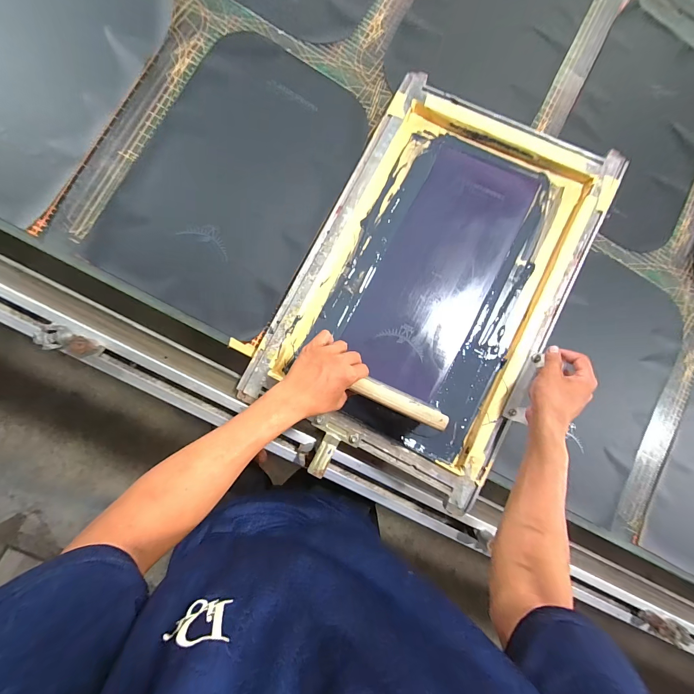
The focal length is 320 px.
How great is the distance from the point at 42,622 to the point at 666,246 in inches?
43.26

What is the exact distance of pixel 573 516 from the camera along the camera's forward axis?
2.201 feet

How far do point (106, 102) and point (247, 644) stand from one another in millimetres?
789

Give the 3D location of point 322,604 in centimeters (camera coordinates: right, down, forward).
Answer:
(-1.9, 20.2, 25.0)

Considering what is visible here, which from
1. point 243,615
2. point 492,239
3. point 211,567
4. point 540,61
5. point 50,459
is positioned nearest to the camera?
point 243,615

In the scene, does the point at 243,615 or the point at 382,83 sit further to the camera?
the point at 382,83

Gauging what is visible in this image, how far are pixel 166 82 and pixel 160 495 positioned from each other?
2.219ft

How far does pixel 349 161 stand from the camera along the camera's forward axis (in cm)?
57.7

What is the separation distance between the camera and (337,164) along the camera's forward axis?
22.70 inches

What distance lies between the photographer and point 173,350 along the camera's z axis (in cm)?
56.0

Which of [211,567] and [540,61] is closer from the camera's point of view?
[211,567]

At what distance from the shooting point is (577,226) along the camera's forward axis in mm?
542

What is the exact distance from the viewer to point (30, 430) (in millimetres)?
1200

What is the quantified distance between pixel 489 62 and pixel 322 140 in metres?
0.41

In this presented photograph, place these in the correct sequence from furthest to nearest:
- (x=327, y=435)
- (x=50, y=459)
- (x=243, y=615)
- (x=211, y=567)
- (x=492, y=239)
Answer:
(x=50, y=459) → (x=492, y=239) → (x=327, y=435) → (x=211, y=567) → (x=243, y=615)

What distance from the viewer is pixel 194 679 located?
17.0cm

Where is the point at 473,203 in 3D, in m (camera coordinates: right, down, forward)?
(0.230, -0.261, 0.579)

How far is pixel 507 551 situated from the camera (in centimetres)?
39.0

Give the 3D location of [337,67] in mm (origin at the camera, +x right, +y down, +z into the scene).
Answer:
(-18, -529, 602)

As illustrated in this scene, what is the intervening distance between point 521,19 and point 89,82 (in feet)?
2.73

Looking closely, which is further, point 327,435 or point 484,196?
point 484,196

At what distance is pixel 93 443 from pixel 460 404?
4.648 ft

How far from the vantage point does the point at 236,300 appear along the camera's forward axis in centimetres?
58.1
